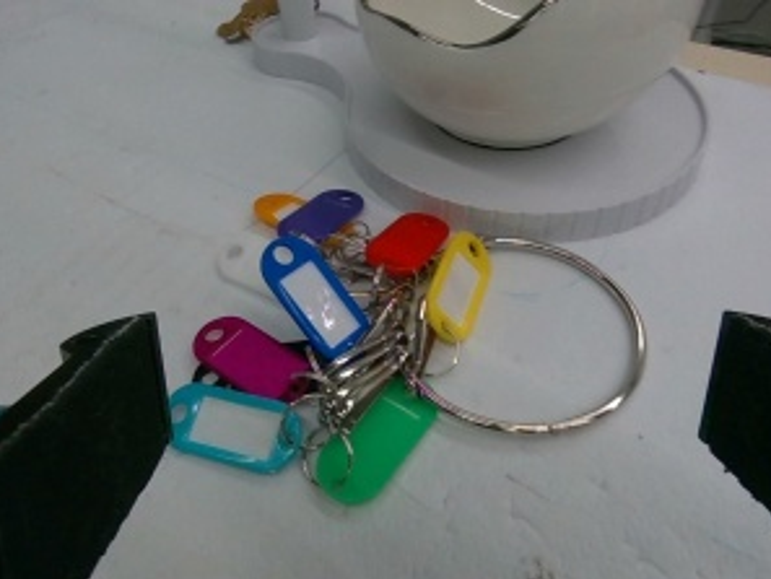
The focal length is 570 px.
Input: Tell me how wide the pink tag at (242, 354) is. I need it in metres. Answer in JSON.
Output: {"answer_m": 0.022}
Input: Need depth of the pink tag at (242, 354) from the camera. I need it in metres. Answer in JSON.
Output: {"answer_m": 0.190}
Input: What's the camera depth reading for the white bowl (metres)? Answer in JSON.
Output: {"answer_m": 0.190}
